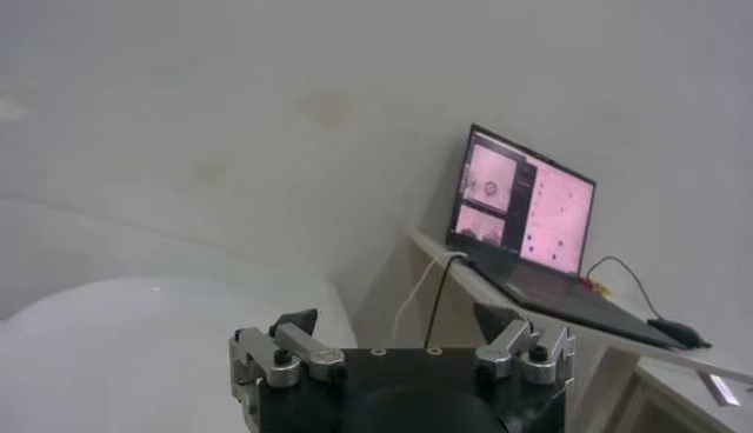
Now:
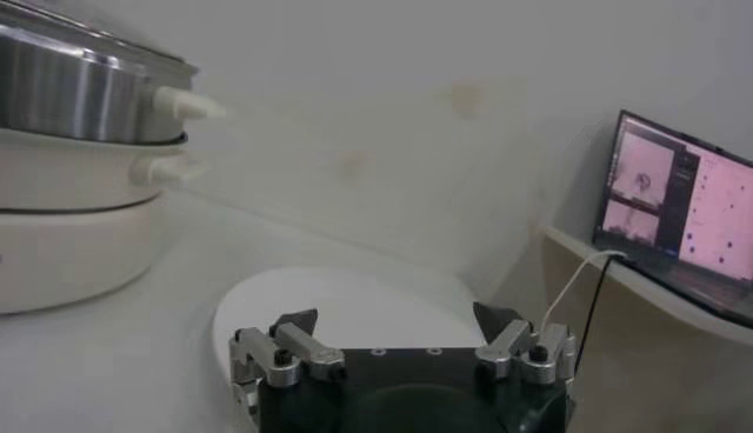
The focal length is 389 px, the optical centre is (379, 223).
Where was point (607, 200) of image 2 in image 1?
[460, 205]
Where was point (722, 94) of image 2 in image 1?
[554, 114]
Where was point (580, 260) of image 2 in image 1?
[430, 261]
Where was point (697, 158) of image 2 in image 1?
[534, 168]
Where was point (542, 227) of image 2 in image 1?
[408, 231]
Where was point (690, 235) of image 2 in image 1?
[529, 236]
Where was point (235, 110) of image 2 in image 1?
[75, 108]
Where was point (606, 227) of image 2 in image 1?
[459, 230]
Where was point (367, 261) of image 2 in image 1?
[229, 268]
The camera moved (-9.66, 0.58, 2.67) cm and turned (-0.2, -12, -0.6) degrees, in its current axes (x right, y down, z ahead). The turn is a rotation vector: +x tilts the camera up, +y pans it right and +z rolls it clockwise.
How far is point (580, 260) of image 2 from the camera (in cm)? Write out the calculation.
Same point in image 1: (430, 261)
Lens distortion: small
Corrected for the turn = (430, 261) rotated by (0.2, 12, 0.6) degrees = (516, 263)
Disparity in x = 516 - 580 = -64 px
Pixels from centre = 516 - 379 = 137 px
Depth = (focal length × move right - pixels from centre × move ahead) / disparity = (389 × (-9.66) - 137 × 2.67) / (-64) = (-3757.74 - 365.79) / (-64) = -4123.53 / (-64) = 64.4 cm
